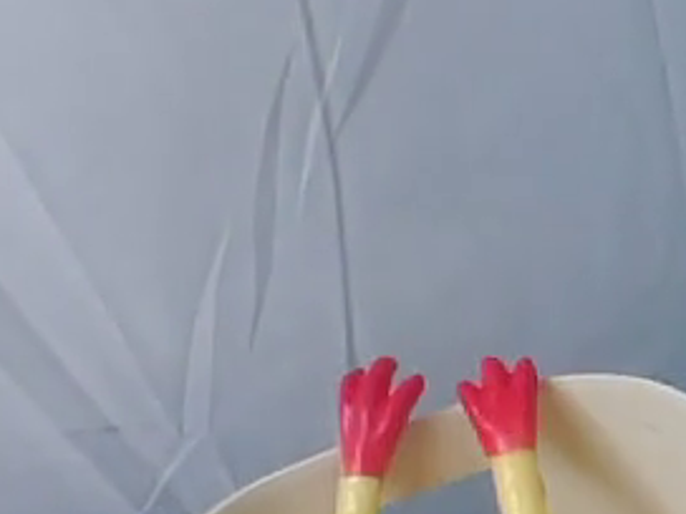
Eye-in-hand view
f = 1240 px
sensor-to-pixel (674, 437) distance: 362 millimeters
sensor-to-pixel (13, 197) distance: 491 millimeters
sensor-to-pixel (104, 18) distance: 457 millimeters
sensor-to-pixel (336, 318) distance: 534 millimeters
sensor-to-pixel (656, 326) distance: 571 millimeters
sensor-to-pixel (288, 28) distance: 466 millimeters
